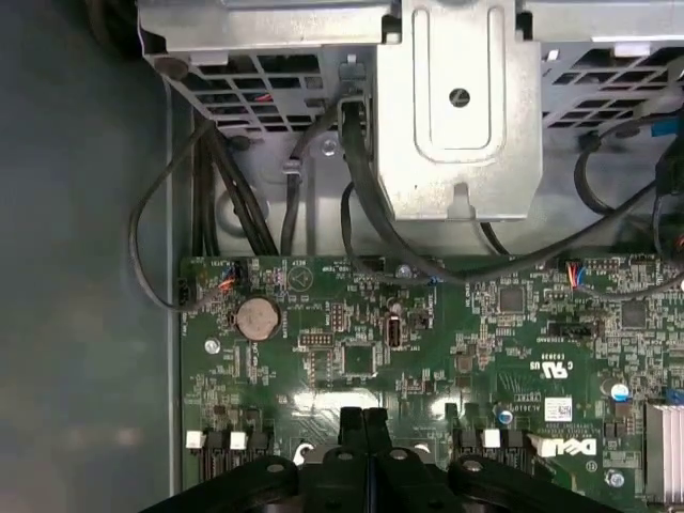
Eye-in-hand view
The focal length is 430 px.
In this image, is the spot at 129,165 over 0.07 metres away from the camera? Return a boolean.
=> true
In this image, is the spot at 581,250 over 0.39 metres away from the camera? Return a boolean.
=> false
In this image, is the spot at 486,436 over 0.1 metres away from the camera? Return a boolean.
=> true
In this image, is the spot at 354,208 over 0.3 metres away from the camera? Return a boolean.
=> false
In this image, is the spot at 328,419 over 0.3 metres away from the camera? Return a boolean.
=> false
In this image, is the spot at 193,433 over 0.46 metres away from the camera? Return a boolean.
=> false
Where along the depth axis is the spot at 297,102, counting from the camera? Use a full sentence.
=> From the viewpoint of this photo, the spot at 297,102 is 0.174 metres away.
